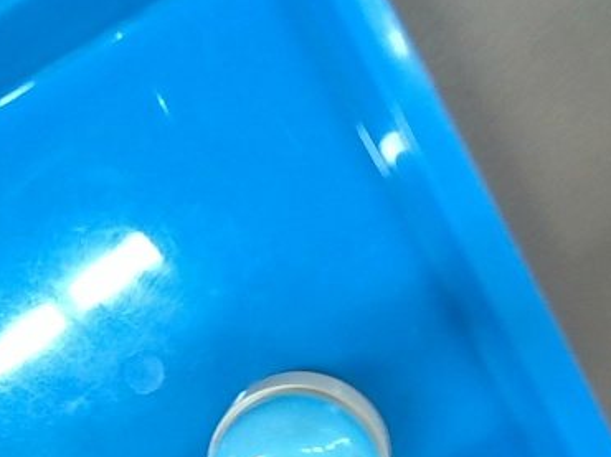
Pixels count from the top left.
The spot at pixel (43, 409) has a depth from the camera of 248 mm.
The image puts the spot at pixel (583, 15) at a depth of 210 mm.
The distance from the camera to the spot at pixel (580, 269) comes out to 217 mm.
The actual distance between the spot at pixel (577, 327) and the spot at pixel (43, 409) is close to 199 mm.
